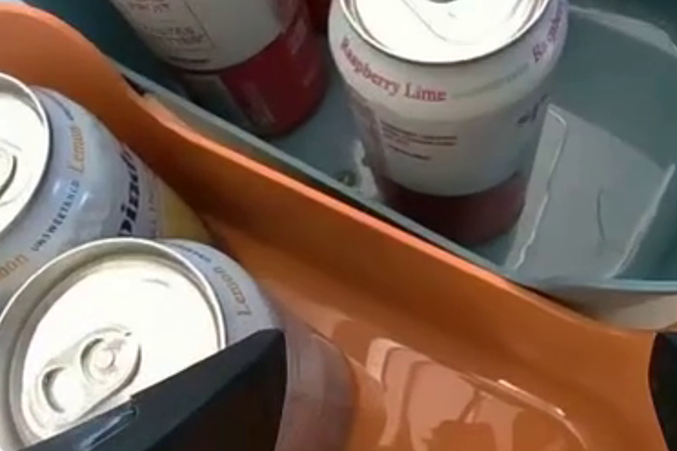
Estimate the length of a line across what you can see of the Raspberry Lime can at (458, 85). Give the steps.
Actual size ≈ 5.3 cm
Edges: (346, 85), (548, 85)
Apparent size = 548 - 346 = 202 px
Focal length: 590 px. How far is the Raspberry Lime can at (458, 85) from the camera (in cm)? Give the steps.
Depth = focal length * actual size / apparent size = 590 * 5.3 / 202 = 15.5 cm
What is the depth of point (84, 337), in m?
0.124
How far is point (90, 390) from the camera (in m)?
0.118
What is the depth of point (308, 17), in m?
0.246
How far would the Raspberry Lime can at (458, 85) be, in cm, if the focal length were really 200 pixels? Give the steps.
Depth = focal length * actual size / apparent size = 200 * 5.3 / 202 = 5.2 cm
